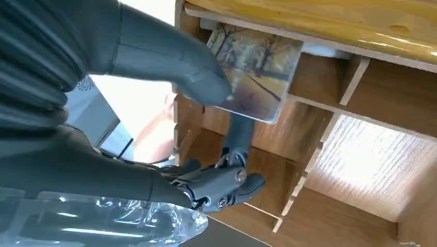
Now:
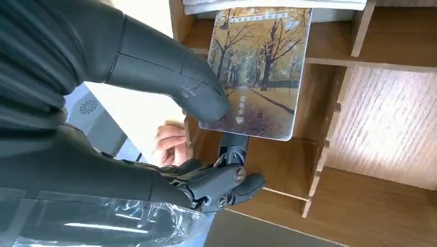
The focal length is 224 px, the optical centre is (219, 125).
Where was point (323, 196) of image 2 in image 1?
[295, 214]
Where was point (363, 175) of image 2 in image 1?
[335, 199]
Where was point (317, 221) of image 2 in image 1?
[285, 236]
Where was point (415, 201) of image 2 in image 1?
[376, 230]
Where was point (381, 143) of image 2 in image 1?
[355, 174]
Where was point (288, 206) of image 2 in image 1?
[262, 219]
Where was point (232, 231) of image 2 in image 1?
[208, 231]
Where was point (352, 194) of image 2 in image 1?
[322, 216]
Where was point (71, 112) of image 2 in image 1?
hidden
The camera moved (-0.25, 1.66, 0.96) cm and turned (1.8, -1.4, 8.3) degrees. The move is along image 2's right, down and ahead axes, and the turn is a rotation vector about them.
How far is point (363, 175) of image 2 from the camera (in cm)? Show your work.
In image 1: (335, 199)
Lens distortion: small
Without the rotation = (335, 199) rotated by (-1.8, 1.4, -8.3) degrees = (353, 190)
Shift in y = 190 − 175 = 15 px
Pixels from centre = 190 − 125 = 65 px
Depth = (focal length × move down − pixels from centre × move ahead) ÷ shift = (224 × 1.66 − 65 × 0.96) ÷ 15 = (371.84 − 62.4) ÷ 15 = 309.44 ÷ 15 = 20.6 cm
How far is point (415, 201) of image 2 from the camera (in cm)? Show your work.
In image 1: (376, 230)
Lens distortion: small
Without the rotation = (376, 230) rotated by (-1.8, 1.4, -8.3) degrees = (401, 216)
Shift in y = 216 − 201 = 15 px
Pixels from centre = 216 − 125 = 91 px
Depth = (focal length × move down − pixels from centre × move ahead) ÷ shift = (224 × 1.66 − 91 × 0.96) ÷ 15 = (371.84 − 87.36) ÷ 15 = 284.48 ÷ 15 = 19.0 cm
